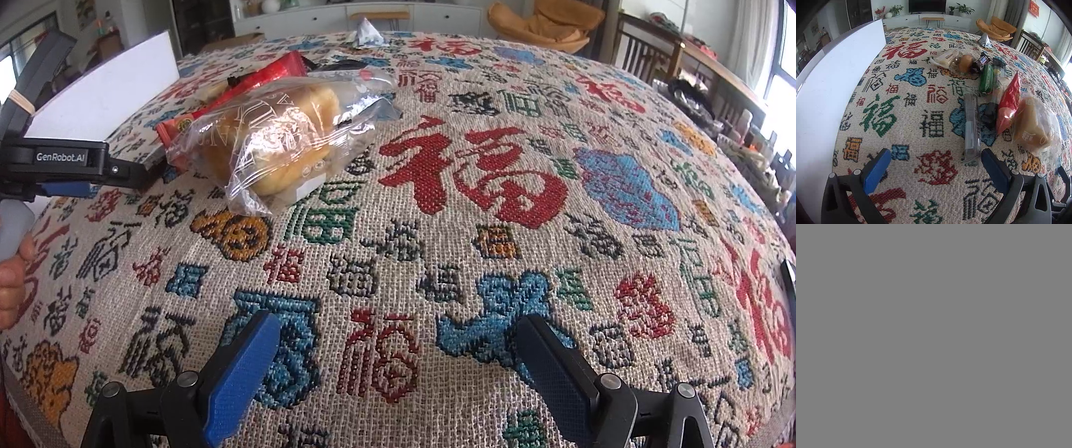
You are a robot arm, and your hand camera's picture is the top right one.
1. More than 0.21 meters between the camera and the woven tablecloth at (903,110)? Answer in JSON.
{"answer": false}
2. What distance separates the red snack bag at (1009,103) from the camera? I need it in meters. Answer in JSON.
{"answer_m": 0.118}
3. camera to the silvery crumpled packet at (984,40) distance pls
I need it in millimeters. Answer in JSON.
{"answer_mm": 267}
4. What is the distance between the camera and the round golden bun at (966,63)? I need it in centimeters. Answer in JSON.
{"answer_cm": 18.4}
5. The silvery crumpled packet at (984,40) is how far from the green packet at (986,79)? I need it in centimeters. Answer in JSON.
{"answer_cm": 24.9}
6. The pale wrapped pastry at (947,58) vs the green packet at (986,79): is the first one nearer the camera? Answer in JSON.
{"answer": false}
